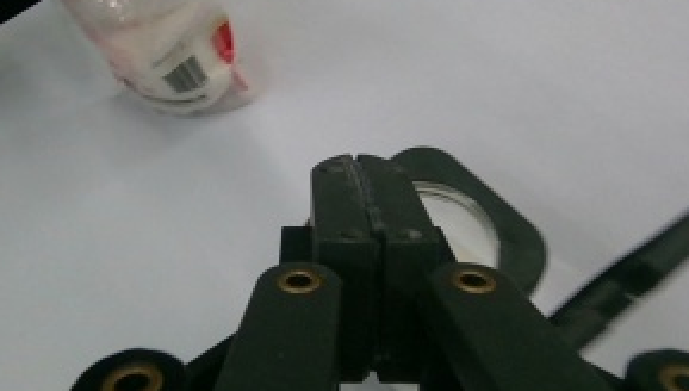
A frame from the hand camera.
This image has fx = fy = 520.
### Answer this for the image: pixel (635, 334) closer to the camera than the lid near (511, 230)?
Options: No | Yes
No

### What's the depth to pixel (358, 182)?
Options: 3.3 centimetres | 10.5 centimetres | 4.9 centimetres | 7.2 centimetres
10.5 centimetres

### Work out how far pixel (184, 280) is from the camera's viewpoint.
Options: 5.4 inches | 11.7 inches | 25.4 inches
11.7 inches

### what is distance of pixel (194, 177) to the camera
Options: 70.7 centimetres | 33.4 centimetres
33.4 centimetres

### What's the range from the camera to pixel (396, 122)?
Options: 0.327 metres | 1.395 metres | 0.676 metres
0.327 metres

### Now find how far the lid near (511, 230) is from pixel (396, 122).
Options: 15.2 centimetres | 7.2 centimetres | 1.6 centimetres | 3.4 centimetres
15.2 centimetres

